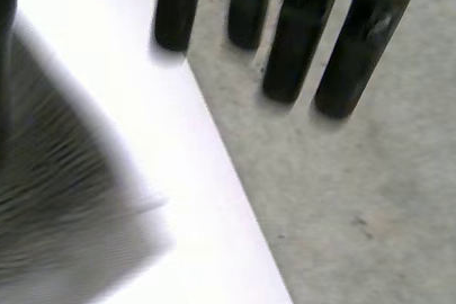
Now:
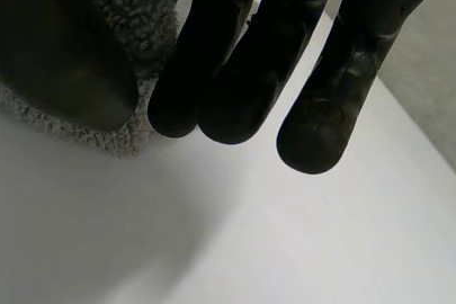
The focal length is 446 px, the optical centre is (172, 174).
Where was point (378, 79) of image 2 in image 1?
[239, 183]
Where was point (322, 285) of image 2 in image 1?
out of view
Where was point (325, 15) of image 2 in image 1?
[201, 96]
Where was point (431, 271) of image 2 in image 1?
out of view
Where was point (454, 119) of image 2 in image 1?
[304, 248]
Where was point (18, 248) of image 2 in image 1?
out of view
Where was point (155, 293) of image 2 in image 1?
out of view
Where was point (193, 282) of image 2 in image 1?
out of view
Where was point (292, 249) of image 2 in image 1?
out of view
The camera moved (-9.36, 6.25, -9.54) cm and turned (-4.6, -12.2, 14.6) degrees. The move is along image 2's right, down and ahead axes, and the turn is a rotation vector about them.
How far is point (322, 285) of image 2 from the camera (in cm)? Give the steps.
Same point in image 1: out of view, so can't triangulate
Depth ~ 21.0 cm
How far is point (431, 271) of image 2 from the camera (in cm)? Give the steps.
Same point in image 1: out of view, so can't triangulate
Depth ~ 31.6 cm
